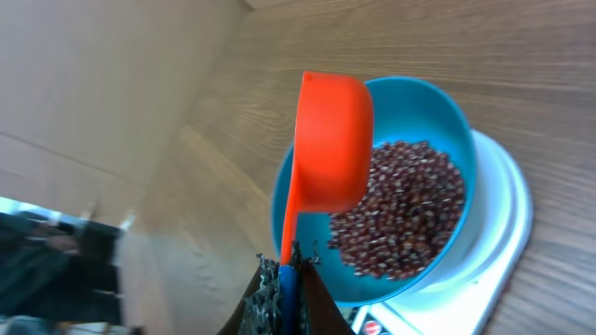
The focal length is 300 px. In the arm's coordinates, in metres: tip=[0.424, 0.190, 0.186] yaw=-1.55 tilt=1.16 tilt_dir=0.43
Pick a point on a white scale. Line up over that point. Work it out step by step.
White scale: at (448, 308)
Spot straight below the gripper: (467, 320)
Error right in the picture ≈ -0.010 m
Error up in the picture ≈ 0.008 m
Picture right, in the arm's axes = (cos(yaw), sin(yaw)) = (cos(-1.55), sin(-1.55)) = (0.021, -1.000)
Picture up, in the arm's axes = (-sin(yaw), cos(yaw)) = (1.000, 0.021)
Move = error right * picture right + error up * picture up = -0.010 * (0.021, -1.000) + 0.008 * (1.000, 0.021) = (0.008, 0.010) m
Target = tip + move = (0.424, 0.190) + (0.008, 0.010) = (0.432, 0.200) m
Distance to move = sqrt(0.008^2 + 0.010^2) = 0.013 m
Lined up before moving (within 0.02 m)? 0.013 < 0.02, so yes
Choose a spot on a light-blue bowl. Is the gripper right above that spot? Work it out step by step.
Light-blue bowl: at (419, 115)
Spot straight below the gripper: (467, 320)
Error right in the picture ≈ 0.017 m (measured parallel to the ground, though from here the point appears left of the landing spot)
Error up in the picture ≈ 0.144 m
Picture right, in the arm's axes = (cos(yaw), sin(yaw)) = (cos(-1.55), sin(-1.55)) = (0.021, -1.000)
Picture up, in the arm's axes = (-sin(yaw), cos(yaw)) = (1.000, 0.021)
Move = error right * picture right + error up * picture up = 0.017 * (0.021, -1.000) + 0.144 * (1.000, 0.021) = (0.144, -0.014) m
Target = tip + move = (0.424, 0.190) + (0.144, -0.014) = (0.568, 0.176) m
Distance to move = sqrt(0.144^2 + (-0.014)^2) = 0.145 m
Lined up (within 0.02 m)? 0.145 >= 0.02, so no
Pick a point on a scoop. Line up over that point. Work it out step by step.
Scoop: at (333, 115)
Spot straight below the gripper: (467, 320)
Error right in the picture ≈ 0.019 m (measured parallel to the ground, though from here the point appears left of the landing spot)
Error up in the picture ≈ 0.057 m
Picture right, in the arm's axes = (cos(yaw), sin(yaw)) = (cos(-1.55), sin(-1.55)) = (0.021, -1.000)
Picture up, in the arm's axes = (-sin(yaw), cos(yaw)) = (1.000, 0.021)
Move = error right * picture right + error up * picture up = 0.019 * (0.021, -1.000) + 0.057 * (1.000, 0.021) = (0.057, -0.018) m
Target = tip + move = (0.424, 0.190) + (0.057, -0.018) = (0.481, 0.172) m
Distance to move = sqrt(0.057^2 + (-0.018)^2) = 0.060 m
Lined up before moving (within 0.02 m)? 0.060 >= 0.02, so no
